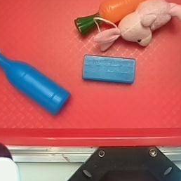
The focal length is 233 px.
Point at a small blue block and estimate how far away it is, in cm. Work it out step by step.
Position in the image: (109, 68)
Edge pixels: (82, 67), (135, 71)
Size in the image = √((135 − 82)² + (71 − 67)²) = 53 px
Actual size ≈ 7.0 cm
Distance = focal length × actual size ÷ size in the image = 233 × 7.0 ÷ 53 = 30.8 cm
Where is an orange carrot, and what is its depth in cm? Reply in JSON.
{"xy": [129, 5], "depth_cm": 30.4}
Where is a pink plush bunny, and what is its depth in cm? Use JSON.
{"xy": [143, 22], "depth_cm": 29.1}
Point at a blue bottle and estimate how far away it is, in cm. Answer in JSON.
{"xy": [31, 84], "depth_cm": 29.7}
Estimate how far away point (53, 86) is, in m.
0.300
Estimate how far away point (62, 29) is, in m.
0.327
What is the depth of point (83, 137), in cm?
29.7
